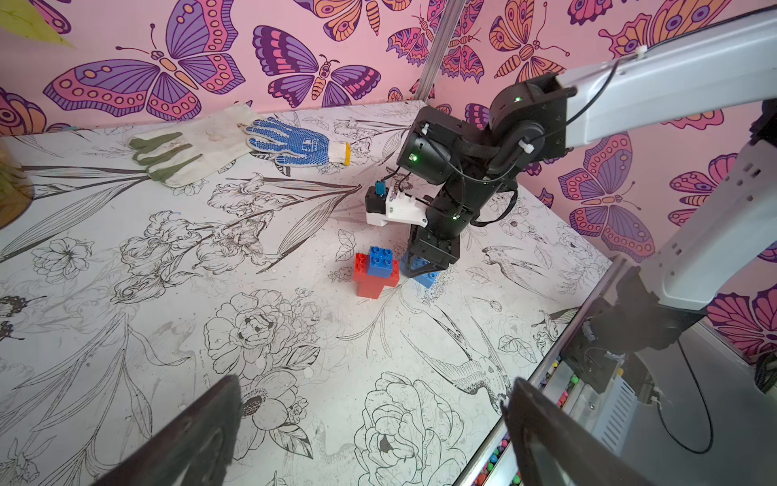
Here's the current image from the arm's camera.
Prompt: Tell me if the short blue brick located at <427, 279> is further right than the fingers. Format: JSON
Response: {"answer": true}

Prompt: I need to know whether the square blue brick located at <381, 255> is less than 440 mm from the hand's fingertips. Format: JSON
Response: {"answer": true}

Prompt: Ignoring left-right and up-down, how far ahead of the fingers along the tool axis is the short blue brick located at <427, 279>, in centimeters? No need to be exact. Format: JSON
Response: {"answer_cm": 31}

